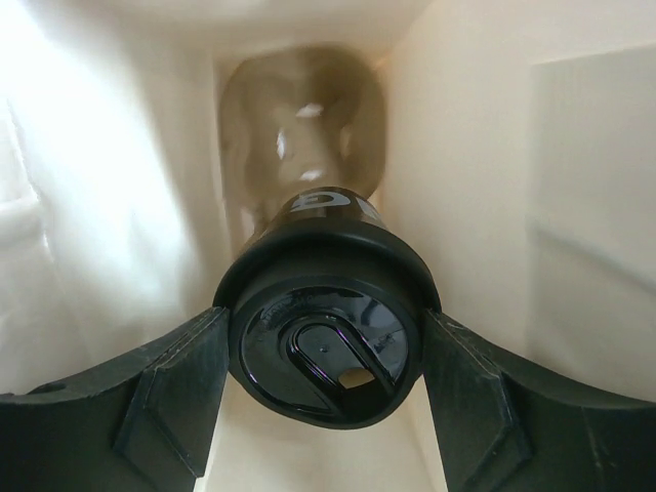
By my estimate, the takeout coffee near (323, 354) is 14.4 cm from the camera.
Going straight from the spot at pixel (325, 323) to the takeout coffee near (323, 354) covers 1.5 cm.
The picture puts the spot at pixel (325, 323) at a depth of 13.7 cm.
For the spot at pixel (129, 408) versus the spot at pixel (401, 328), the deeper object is the spot at pixel (401, 328).
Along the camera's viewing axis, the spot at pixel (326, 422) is 15.3 cm out.
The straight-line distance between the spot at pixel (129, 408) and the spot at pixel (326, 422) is 10.0 cm.
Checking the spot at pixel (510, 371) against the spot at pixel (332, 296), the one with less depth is the spot at pixel (510, 371).
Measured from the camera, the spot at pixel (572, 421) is 5.1 cm away.
